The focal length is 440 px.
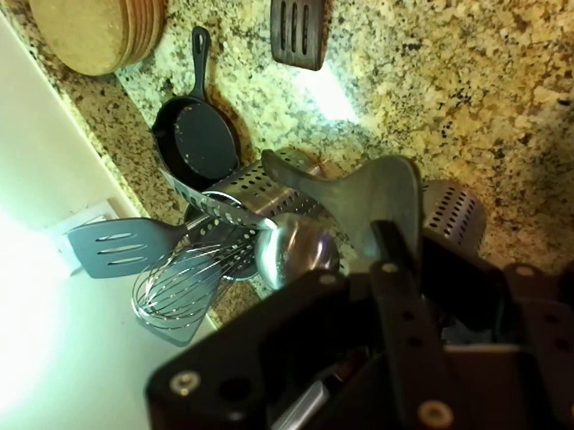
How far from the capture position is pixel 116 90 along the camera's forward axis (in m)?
0.77

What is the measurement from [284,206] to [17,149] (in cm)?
41.2

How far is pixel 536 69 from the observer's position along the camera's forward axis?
0.45 metres

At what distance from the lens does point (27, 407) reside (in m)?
0.57

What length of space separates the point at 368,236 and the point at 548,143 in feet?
1.37

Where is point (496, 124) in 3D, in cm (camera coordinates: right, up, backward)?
(24.5, 10.6, -49.5)

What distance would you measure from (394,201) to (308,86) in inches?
18.68

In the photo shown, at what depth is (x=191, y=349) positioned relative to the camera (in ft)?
0.31

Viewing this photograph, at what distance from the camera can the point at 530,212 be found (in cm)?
51.5

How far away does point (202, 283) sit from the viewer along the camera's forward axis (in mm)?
537

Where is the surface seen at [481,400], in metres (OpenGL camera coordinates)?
(0.036, -0.035, -0.079)

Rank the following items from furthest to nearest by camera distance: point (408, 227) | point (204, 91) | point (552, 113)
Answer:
1. point (204, 91)
2. point (552, 113)
3. point (408, 227)

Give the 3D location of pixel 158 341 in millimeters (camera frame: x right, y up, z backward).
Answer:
(-195, -195, -693)

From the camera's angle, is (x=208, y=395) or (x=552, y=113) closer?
(x=208, y=395)

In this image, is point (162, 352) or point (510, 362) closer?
point (510, 362)

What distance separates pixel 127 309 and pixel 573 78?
652 mm

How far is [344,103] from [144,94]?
14.25 inches

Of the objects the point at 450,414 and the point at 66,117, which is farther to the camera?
the point at 66,117

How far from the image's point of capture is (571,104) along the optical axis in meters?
0.45

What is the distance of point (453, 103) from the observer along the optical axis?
51.1 centimetres

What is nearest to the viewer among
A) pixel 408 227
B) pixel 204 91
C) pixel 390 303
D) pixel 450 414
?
pixel 450 414

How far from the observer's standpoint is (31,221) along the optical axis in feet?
2.05

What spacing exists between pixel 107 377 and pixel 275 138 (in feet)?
1.35
